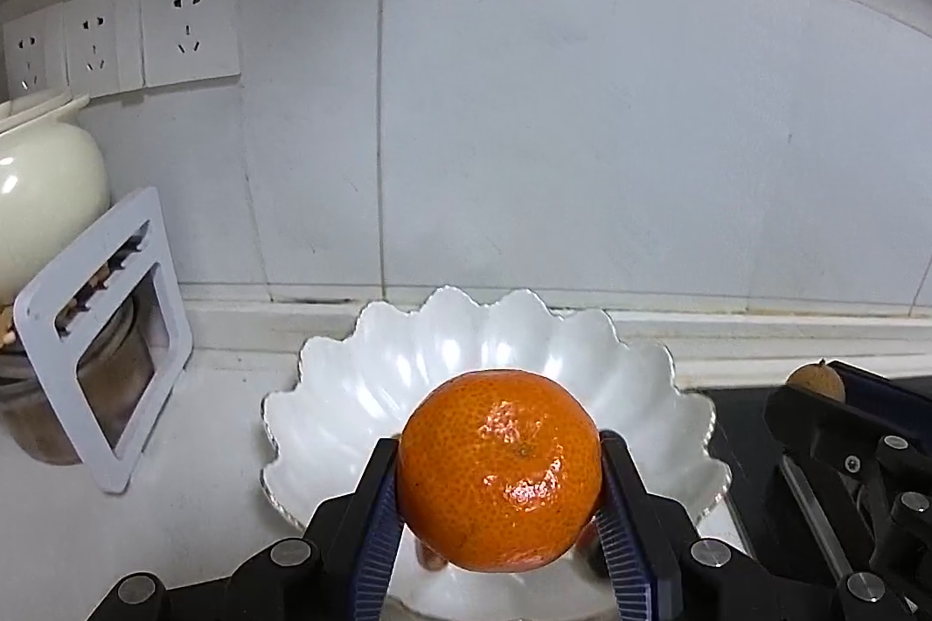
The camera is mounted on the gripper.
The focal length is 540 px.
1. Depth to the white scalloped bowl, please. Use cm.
37.5cm.
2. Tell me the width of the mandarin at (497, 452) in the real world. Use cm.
4.0cm.
